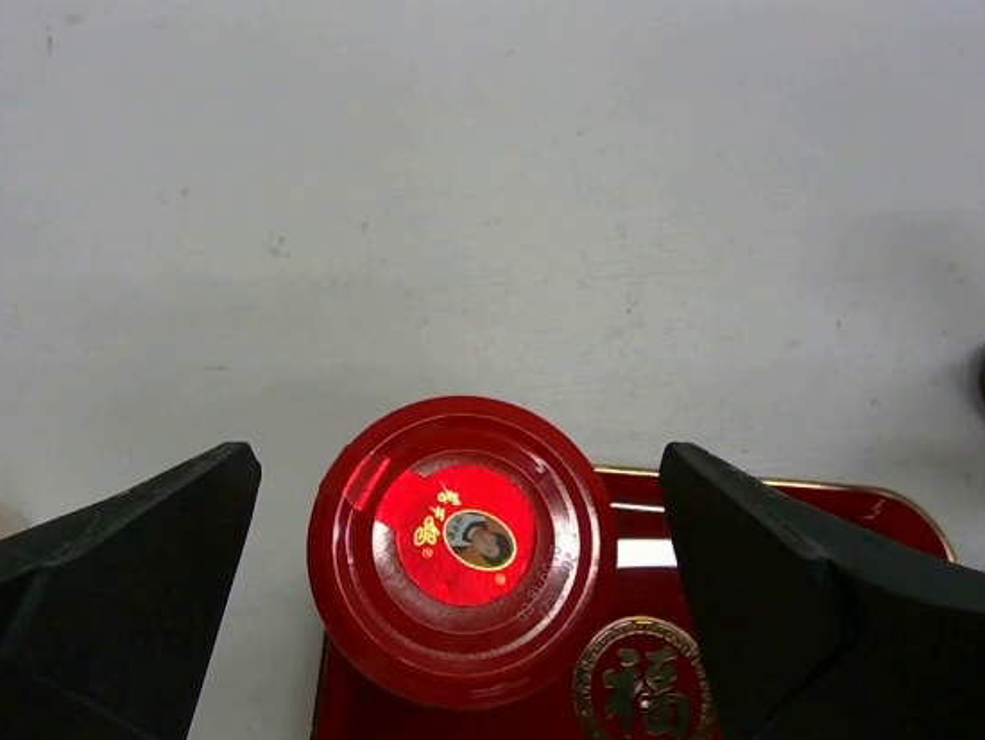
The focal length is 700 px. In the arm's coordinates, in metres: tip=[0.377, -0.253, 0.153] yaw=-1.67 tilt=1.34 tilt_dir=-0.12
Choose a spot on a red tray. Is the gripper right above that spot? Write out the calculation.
Red tray: at (624, 726)
Spot straight below the gripper: (454, 467)
Error right in the picture ~ 0.071 m
Error up in the picture ~ -0.052 m
Picture right, in the arm's axes = (cos(yaw), sin(yaw)) = (cos(-1.67), sin(-1.67)) = (-0.099, -0.995)
Picture up, in the arm's axes = (-sin(yaw), cos(yaw)) = (0.995, -0.099)
Move = error right * picture right + error up * picture up = 0.071 * (-0.099, -0.995) + (-0.052) * (0.995, -0.099) = (-0.059, -0.065) m
Target = tip + move = (0.377, -0.253) + (-0.059, -0.065) = (0.318, -0.318) m
Distance to move = sqrt((-0.059)**2 + (-0.065)**2) = 0.088 m
Lined up (within 0.02 m)? 0.088 >= 0.02, so no
